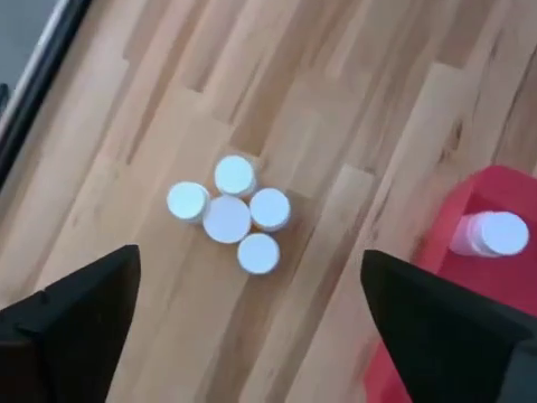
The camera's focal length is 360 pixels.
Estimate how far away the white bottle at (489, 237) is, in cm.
31.1
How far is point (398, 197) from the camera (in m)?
0.384
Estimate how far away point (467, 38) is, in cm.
39.2
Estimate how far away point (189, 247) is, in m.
0.408
